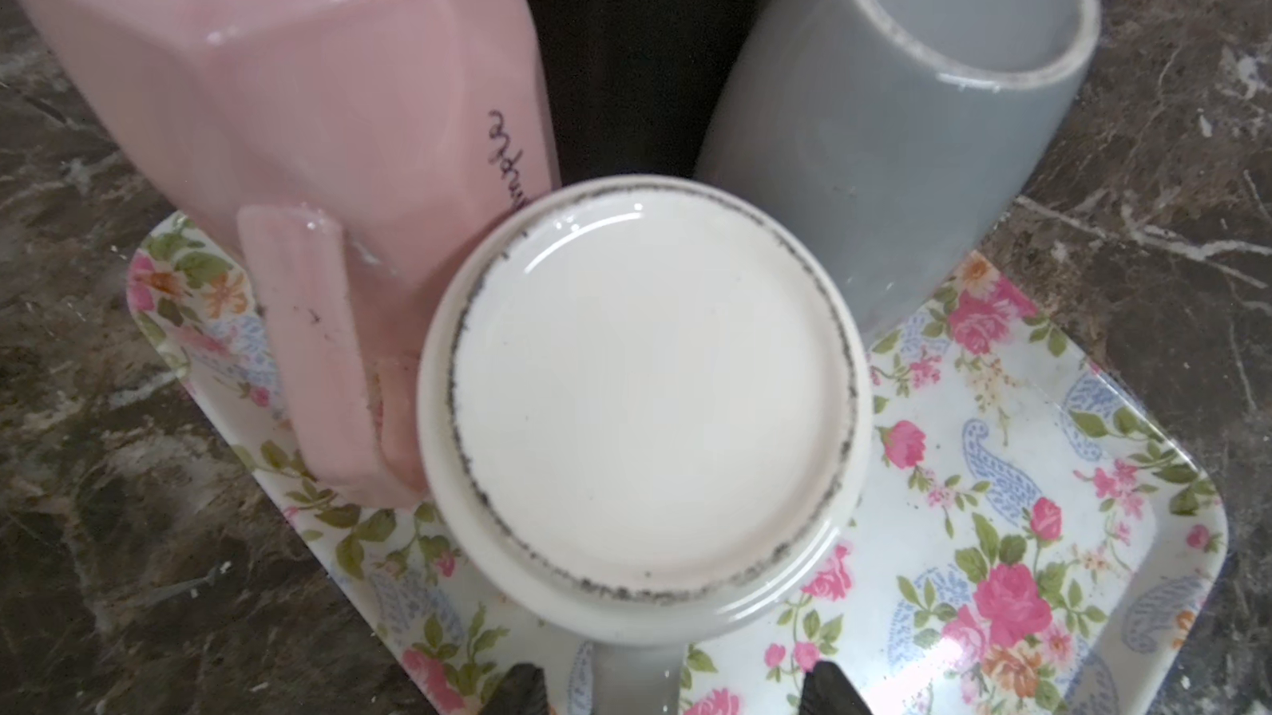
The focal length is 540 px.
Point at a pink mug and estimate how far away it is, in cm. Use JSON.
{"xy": [303, 64], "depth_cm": 7.4}
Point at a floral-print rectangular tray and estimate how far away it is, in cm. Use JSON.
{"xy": [1000, 602], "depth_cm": 17.3}
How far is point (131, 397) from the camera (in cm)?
15.9
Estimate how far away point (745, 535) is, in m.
0.087
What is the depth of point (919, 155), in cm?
10.0
